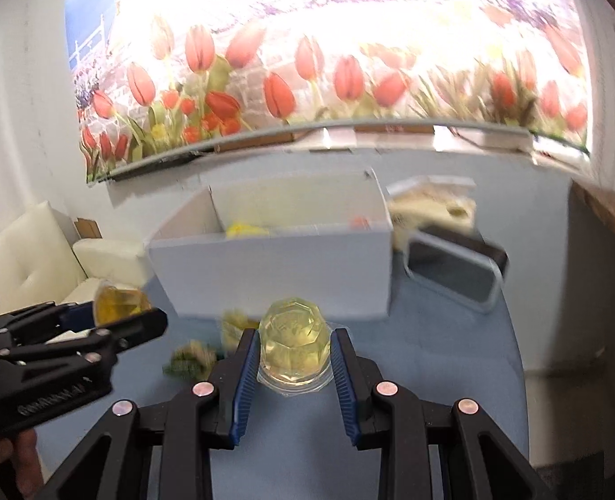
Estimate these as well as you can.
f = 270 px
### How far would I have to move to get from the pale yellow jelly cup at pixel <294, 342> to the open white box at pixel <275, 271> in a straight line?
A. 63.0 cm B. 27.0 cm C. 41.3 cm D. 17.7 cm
D

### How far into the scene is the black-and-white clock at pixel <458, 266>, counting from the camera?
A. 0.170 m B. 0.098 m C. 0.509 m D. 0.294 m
D

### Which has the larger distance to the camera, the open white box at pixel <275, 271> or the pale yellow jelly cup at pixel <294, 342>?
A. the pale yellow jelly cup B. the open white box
B

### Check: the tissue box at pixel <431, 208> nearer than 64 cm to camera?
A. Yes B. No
A

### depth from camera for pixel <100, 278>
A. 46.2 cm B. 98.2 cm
B

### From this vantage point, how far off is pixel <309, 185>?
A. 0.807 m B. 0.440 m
B

